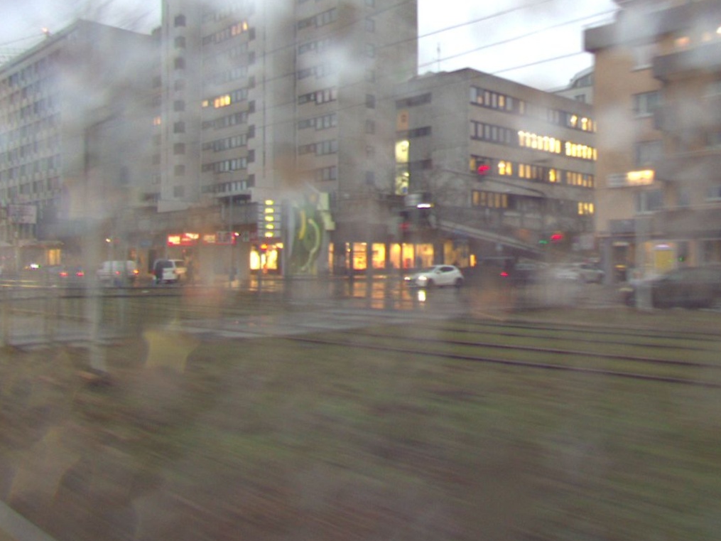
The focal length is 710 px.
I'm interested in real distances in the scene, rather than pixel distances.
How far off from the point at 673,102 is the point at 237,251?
42.7 m

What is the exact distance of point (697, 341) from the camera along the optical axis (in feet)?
41.3

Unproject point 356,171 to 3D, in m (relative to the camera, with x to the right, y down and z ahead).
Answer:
(-0.27, -10.31, 76.78)

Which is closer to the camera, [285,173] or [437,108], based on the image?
[437,108]

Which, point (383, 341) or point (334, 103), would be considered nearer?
point (383, 341)

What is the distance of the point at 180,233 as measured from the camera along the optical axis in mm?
73326

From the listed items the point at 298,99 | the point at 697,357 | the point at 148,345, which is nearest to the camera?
the point at 697,357

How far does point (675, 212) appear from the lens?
37.1 meters

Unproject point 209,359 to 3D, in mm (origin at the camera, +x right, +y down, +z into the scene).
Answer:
(-2312, 1338, 11635)

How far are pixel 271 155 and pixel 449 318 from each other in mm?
64097

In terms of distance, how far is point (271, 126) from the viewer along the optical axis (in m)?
80.3

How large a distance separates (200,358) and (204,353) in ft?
2.05

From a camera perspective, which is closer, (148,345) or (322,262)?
(148,345)

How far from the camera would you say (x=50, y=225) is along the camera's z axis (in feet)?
249

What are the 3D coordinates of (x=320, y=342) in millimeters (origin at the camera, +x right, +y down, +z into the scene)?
(-738, 1354, 14203)

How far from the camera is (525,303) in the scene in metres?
20.2

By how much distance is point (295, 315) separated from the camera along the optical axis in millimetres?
22776

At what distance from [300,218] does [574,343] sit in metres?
47.2

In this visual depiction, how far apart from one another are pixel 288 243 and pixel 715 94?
3775 centimetres

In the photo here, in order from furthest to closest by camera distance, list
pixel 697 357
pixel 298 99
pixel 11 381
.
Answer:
pixel 298 99 → pixel 697 357 → pixel 11 381

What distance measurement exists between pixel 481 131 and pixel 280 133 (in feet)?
74.9

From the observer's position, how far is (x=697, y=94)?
35.9 m

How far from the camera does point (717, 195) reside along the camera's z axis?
3532cm
